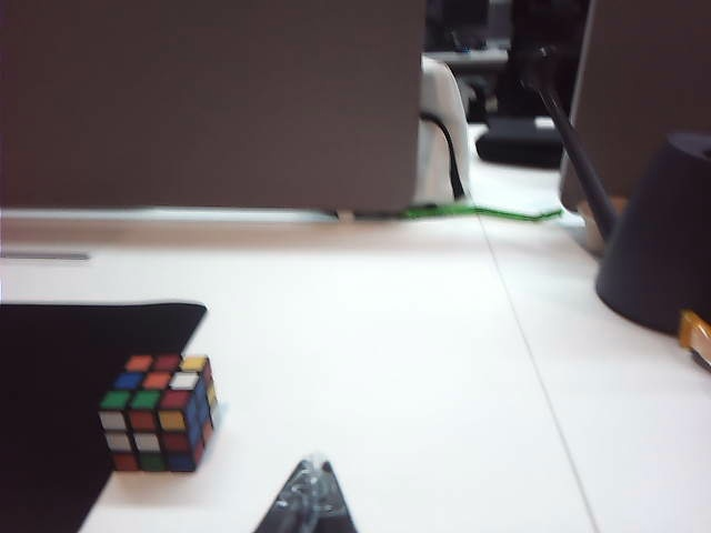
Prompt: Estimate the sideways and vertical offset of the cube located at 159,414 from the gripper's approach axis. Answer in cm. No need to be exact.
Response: Left: 12 centimetres, down: 17 centimetres.

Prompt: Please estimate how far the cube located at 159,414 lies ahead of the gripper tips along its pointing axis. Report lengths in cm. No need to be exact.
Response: 16 centimetres.

